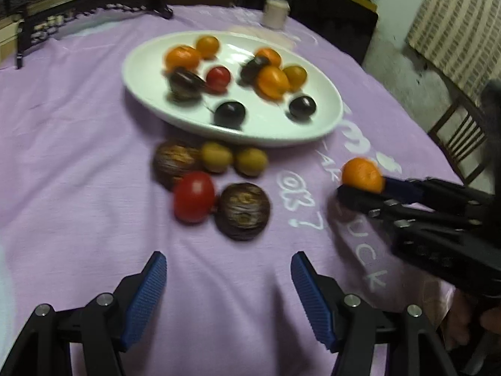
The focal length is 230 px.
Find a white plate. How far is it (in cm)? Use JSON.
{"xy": [266, 126], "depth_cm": 22.0}
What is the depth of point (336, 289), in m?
0.082
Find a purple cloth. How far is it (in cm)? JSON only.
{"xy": [45, 204], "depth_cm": 13.5}
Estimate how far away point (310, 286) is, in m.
0.089
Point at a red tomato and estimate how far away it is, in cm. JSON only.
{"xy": [195, 191], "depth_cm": 14.5}
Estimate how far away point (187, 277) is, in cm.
13.4
